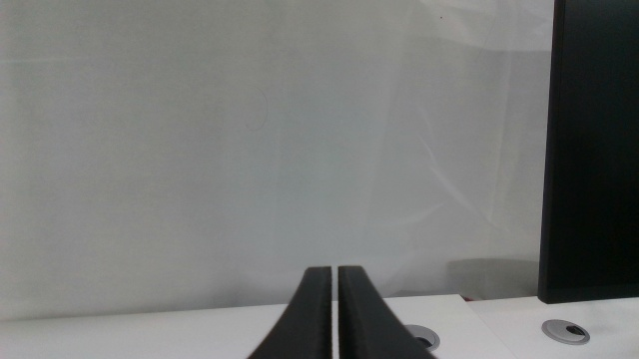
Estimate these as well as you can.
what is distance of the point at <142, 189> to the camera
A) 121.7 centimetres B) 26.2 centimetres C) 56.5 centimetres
C
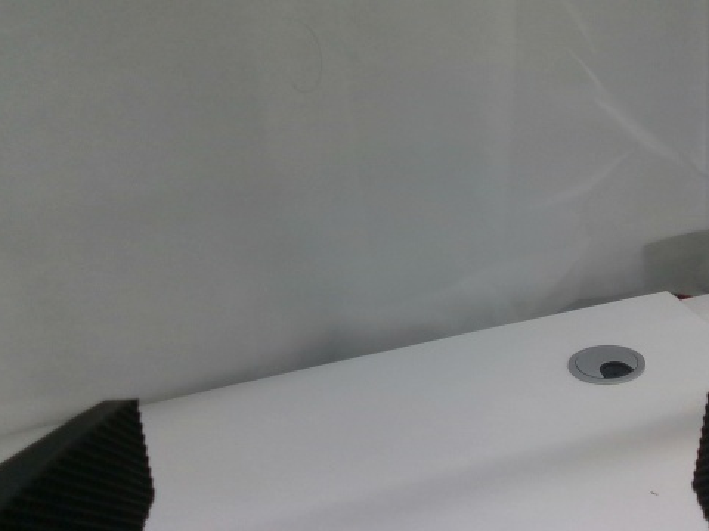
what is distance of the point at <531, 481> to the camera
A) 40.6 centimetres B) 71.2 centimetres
A
